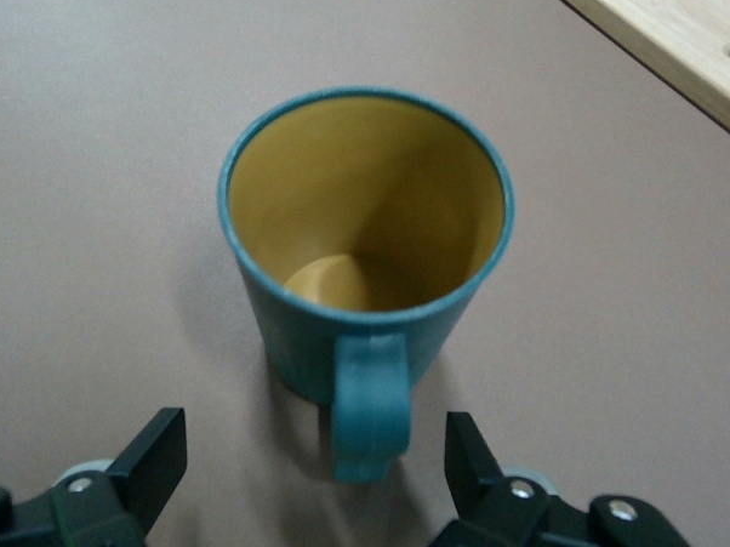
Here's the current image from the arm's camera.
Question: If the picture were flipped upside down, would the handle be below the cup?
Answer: no

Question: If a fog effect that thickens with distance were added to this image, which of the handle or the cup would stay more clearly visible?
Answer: the handle

